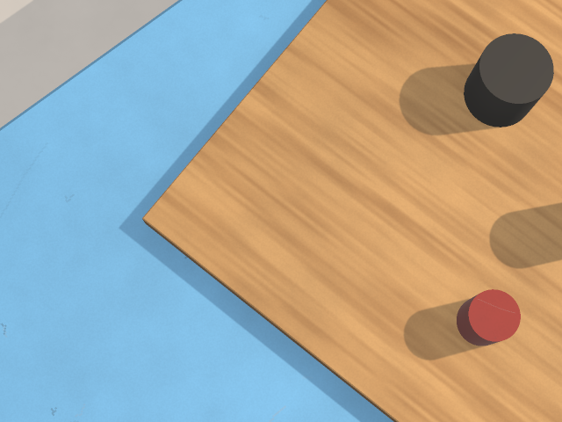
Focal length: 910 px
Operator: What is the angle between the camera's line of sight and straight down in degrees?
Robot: 13
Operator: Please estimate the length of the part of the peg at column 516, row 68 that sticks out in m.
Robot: 0.030
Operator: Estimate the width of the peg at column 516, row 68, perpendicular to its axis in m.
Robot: 0.030
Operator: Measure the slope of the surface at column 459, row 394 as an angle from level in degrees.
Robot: 0
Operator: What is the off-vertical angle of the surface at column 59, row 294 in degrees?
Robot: 90
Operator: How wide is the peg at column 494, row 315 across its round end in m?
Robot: 0.020
